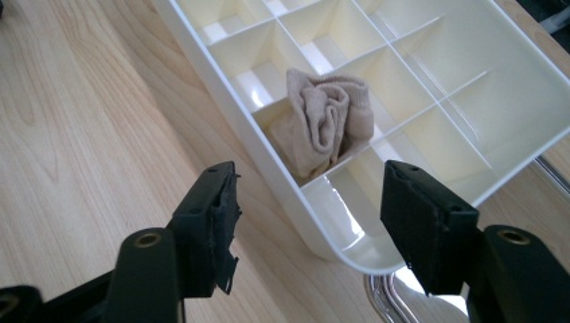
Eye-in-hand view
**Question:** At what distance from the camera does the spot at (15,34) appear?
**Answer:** Somewhere near 9.1 inches.

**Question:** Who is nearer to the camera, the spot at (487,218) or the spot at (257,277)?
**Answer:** Should be the spot at (257,277).

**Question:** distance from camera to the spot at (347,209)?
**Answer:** I'd estimate 8.6 inches.

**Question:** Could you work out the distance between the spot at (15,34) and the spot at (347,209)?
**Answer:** ~11.6 inches

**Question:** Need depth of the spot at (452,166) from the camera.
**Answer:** Somewhere near 8.6 inches.

